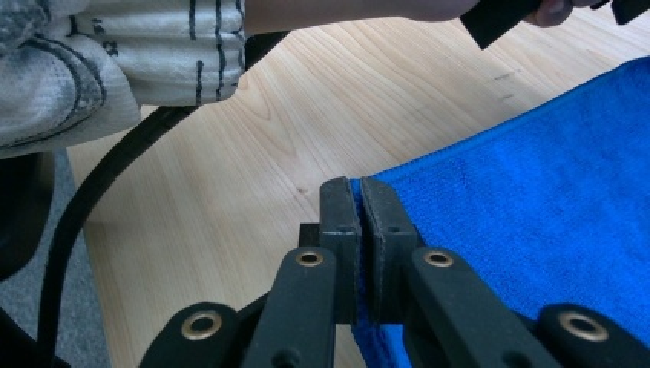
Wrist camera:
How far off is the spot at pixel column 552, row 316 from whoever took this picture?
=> 5.6 cm
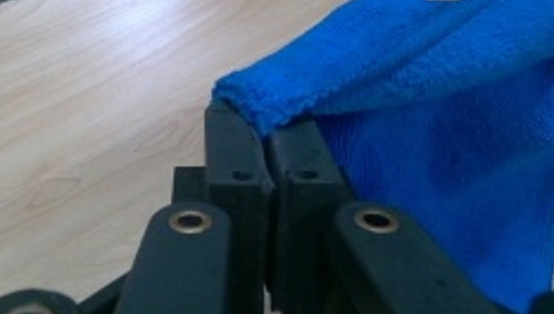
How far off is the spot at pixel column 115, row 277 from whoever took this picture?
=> 26.0 cm
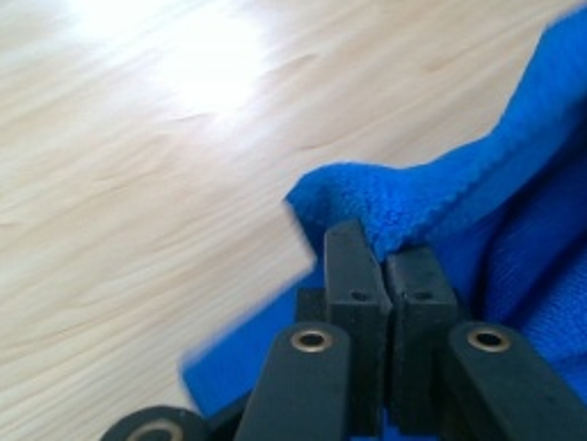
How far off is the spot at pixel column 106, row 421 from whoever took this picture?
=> 15.7 cm
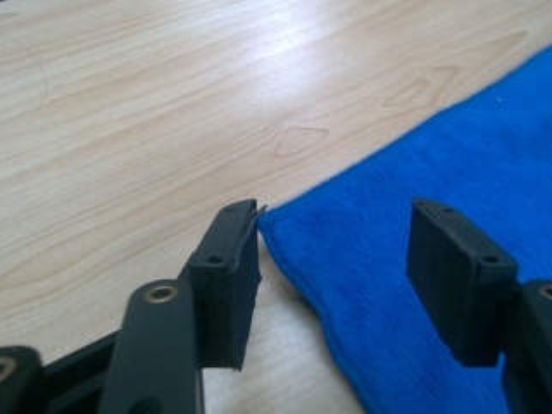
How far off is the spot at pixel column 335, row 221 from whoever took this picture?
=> 15.5 cm
